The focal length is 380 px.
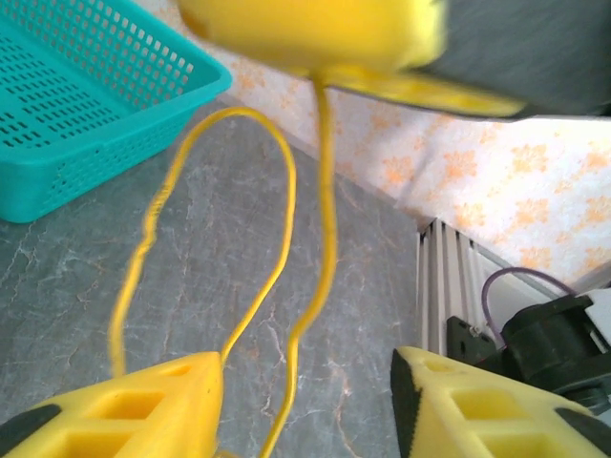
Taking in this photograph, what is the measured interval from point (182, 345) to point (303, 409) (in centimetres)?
10.9

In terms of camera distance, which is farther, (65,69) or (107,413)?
(65,69)

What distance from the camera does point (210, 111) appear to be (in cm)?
52.5

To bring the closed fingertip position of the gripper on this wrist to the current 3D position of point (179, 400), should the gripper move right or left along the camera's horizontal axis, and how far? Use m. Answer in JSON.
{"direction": "left", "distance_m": 0.023}

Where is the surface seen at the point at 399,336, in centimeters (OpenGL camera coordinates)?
(10.8, -11.6, -40.8)

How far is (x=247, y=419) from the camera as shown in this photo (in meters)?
0.28

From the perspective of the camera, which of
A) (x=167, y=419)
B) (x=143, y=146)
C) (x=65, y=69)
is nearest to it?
(x=167, y=419)

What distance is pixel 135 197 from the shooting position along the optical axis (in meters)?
0.36

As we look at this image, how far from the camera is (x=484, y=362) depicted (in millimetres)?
376

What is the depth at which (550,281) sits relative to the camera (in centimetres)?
63.4

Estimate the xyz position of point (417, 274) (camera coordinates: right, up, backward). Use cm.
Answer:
(16.5, -6.3, -53.0)

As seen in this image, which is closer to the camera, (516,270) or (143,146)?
(143,146)

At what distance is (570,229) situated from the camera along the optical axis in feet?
1.92

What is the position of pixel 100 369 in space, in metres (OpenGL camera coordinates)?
(-0.135, -0.094, -0.251)

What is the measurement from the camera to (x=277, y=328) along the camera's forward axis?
0.34 m

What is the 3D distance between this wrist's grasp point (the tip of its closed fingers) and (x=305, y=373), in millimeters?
247

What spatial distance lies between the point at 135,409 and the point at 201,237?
0.30 m

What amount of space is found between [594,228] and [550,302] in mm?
351

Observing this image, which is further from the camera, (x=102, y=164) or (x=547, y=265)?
(x=547, y=265)

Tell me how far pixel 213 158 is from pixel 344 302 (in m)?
0.23

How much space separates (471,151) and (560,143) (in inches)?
4.57

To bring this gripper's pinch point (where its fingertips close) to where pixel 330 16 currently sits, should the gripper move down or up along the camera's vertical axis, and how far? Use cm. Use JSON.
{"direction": "up", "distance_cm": 6.2}

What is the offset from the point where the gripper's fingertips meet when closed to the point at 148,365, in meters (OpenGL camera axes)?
(-0.110, -0.063, -0.174)

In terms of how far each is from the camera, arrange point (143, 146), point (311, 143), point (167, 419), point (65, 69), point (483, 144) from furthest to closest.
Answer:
point (311, 143) → point (483, 144) → point (65, 69) → point (143, 146) → point (167, 419)

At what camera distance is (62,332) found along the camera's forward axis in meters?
0.26

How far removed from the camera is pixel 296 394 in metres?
0.31

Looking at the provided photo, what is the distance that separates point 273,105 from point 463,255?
38.8 centimetres
